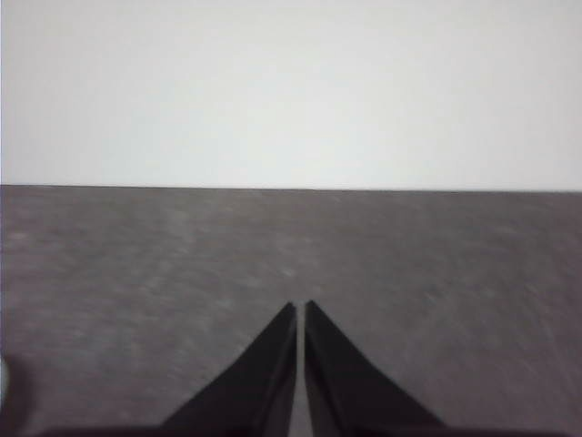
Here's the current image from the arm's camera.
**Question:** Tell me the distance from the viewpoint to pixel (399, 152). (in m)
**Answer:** 0.693m, roughly.

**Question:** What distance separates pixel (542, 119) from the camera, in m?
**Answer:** Estimated at 0.656m.

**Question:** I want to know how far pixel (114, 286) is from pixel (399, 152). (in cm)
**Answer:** My estimate is 48.0cm.

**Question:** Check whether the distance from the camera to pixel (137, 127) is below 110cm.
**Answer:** yep

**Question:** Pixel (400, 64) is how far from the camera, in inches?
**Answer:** Depth: 24.8in.

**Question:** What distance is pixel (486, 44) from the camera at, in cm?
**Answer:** Roughly 61.0cm from the viewpoint.

